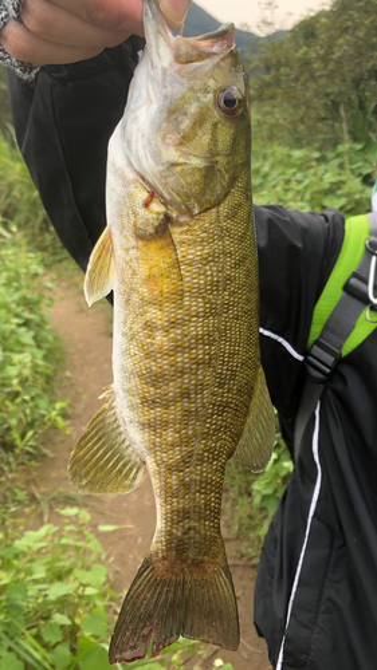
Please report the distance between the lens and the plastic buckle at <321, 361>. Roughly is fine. 18 in.
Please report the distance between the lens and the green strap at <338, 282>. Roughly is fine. 19 in.
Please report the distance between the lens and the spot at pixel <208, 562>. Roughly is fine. 16 in.
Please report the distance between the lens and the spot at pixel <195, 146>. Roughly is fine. 15 in.
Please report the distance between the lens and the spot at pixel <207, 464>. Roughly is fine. 16 in.
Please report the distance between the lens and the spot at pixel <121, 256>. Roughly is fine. 15 in.
